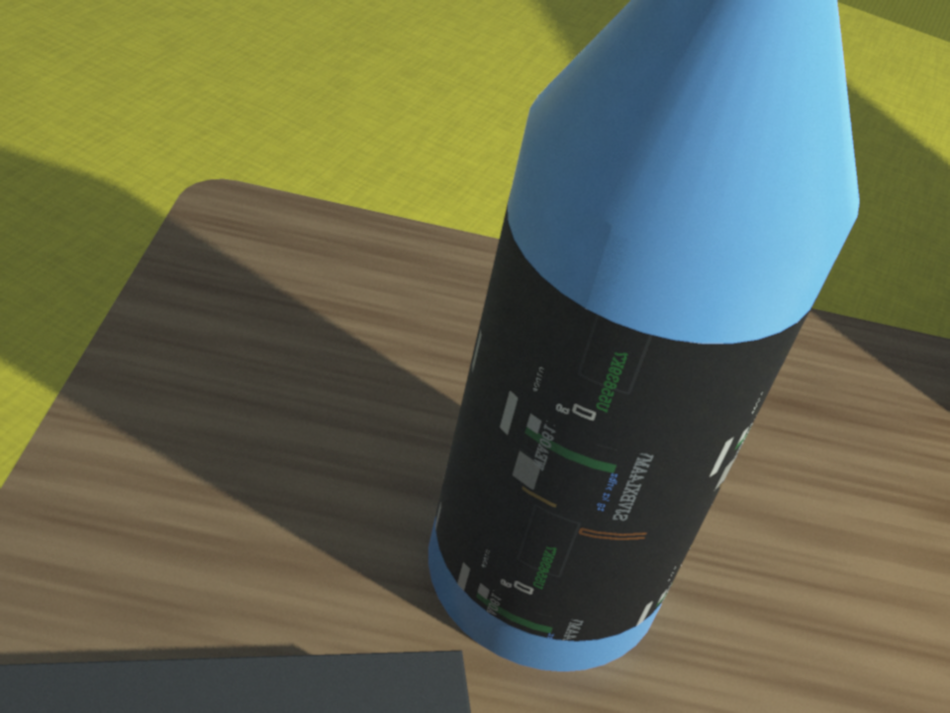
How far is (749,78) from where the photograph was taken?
0.605ft

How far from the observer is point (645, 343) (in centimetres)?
20.8

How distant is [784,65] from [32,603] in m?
0.221

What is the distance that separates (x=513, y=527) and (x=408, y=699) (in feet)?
0.153

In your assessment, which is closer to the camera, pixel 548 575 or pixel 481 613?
pixel 548 575

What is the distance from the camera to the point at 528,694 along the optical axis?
28.2cm

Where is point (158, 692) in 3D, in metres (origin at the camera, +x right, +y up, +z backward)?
(-0.066, -0.070, -0.226)

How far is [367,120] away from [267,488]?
8.20 inches

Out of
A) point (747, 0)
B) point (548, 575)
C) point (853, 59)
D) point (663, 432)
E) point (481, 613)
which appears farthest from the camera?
point (853, 59)

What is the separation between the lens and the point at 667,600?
311 mm

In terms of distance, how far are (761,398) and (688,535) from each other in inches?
1.80

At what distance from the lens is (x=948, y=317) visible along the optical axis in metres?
0.436

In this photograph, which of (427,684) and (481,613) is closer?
(427,684)

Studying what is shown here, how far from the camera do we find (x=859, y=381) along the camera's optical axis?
397 mm

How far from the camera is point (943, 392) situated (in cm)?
40.0

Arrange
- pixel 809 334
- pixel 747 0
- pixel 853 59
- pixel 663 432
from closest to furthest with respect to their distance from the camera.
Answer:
1. pixel 747 0
2. pixel 663 432
3. pixel 809 334
4. pixel 853 59

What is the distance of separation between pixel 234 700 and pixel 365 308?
17.7 centimetres

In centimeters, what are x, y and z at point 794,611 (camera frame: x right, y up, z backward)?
(9.3, -7.4, -31.6)

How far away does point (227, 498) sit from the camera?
0.311 metres

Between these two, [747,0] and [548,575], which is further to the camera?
[548,575]

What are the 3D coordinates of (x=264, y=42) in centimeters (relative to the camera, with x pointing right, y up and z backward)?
(-9.8, 14.6, -50.2)

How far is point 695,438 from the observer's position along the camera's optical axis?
22.8 cm
